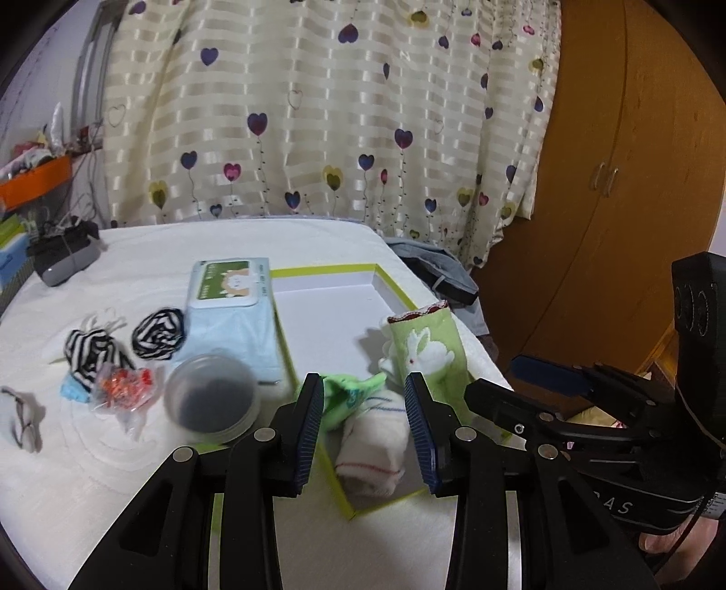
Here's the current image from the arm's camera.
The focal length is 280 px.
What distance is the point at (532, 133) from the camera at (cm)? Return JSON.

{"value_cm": 67.2}

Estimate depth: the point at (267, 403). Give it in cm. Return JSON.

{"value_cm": 22.2}

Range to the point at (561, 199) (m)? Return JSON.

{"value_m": 0.708}

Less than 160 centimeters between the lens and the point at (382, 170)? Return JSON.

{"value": true}

